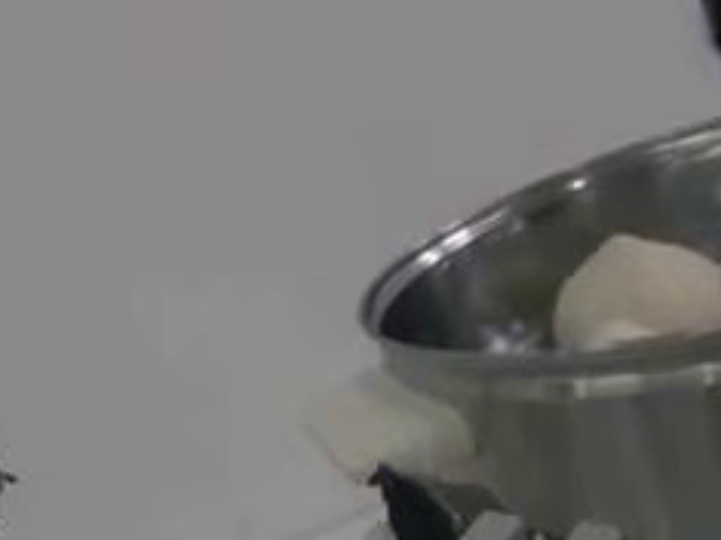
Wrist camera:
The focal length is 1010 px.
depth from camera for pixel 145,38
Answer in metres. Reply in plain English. The estimated depth of pixel 145,38 from the camera is 0.667 metres.
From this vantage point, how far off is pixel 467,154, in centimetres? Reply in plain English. In this image, the depth of pixel 467,154 is roughly 74.7 centimetres.
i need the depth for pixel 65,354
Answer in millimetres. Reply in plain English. Pixel 65,354 is at a depth of 685 millimetres.
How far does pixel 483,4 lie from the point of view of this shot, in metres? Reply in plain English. Seen from the camera, pixel 483,4 lies at a depth of 0.733 metres.
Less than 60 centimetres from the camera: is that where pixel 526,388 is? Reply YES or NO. YES.
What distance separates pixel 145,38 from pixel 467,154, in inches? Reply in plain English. The straight-line distance between pixel 145,38 and pixel 467,154 is 9.5 inches.
